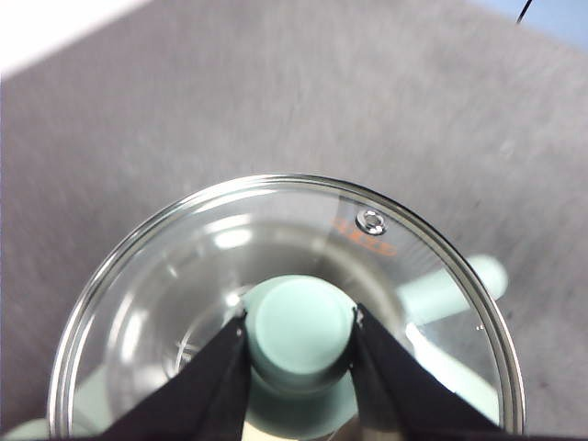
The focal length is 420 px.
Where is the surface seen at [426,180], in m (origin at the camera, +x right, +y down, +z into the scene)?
(0.140, -0.045, 0.467)

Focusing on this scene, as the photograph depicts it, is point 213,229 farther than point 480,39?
No

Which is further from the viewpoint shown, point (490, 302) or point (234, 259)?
point (234, 259)

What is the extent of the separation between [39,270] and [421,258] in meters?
0.345

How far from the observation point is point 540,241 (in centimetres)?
43.8

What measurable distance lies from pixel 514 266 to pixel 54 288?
430mm

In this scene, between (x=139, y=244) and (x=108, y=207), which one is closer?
(x=139, y=244)

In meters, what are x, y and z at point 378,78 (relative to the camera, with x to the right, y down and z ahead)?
(0.103, -0.188, 0.553)

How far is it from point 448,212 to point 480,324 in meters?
0.306

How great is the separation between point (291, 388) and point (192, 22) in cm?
58.6

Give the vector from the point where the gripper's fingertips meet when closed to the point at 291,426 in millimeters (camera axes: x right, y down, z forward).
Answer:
(-3, 25, -12)

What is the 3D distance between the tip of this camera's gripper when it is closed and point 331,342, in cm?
1.9

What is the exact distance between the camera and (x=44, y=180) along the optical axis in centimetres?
41.9

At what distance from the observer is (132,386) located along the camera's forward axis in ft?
0.512

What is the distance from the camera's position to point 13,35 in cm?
47.9

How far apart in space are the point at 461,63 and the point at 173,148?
1.349 feet

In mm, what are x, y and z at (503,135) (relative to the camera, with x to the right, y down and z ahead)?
(248, -105, 516)

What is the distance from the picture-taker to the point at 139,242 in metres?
0.162

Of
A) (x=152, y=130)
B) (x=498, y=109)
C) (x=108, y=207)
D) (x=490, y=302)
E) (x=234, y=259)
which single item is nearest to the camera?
(x=490, y=302)

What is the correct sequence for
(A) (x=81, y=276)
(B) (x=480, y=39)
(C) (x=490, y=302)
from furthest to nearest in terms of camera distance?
(B) (x=480, y=39) > (A) (x=81, y=276) > (C) (x=490, y=302)

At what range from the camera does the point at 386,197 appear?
17.5 cm

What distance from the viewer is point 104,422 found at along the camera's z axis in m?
0.142

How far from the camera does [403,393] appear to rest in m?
0.078

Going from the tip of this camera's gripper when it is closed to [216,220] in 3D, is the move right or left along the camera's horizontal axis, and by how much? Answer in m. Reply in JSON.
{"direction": "left", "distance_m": 0.036}

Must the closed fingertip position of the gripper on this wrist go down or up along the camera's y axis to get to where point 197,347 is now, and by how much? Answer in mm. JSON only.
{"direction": "down", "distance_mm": 25}

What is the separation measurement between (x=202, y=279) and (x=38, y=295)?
25.9 centimetres

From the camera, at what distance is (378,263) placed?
0.171 m
